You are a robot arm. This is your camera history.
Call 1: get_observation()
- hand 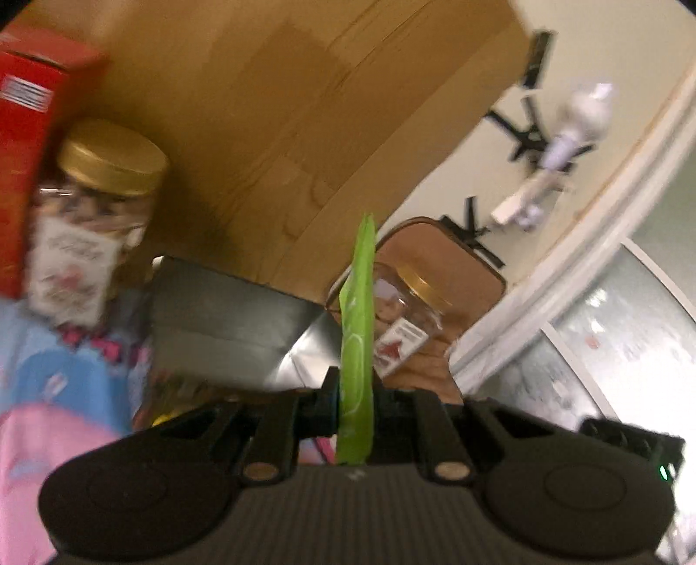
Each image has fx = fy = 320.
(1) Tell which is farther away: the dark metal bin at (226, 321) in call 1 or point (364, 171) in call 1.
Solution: point (364, 171) in call 1
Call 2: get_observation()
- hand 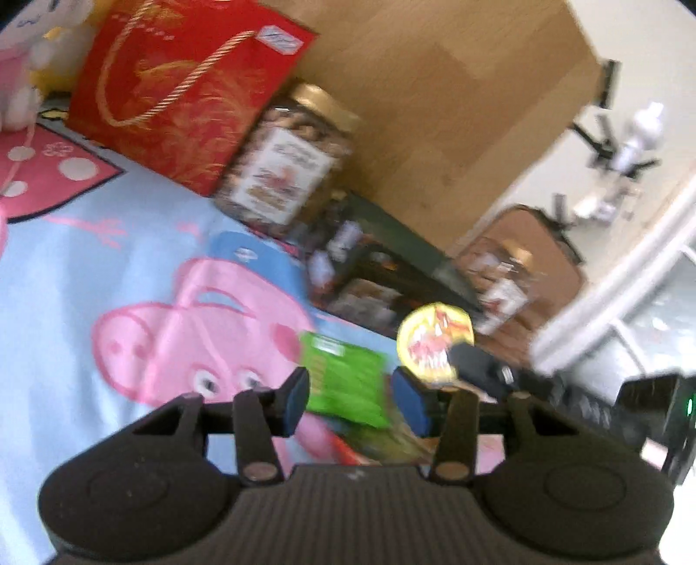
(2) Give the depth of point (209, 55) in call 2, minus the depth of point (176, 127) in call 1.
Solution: -4.8 cm
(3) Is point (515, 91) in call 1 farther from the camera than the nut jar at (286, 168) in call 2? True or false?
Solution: true
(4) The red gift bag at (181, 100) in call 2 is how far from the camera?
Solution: approx. 22.0 cm
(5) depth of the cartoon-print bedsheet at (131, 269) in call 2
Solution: approx. 17.3 cm
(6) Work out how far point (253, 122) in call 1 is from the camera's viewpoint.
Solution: approx. 27.4 cm
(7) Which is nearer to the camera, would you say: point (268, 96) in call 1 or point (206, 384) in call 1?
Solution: point (206, 384) in call 1
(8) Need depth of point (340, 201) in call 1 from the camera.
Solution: approx. 37.8 cm
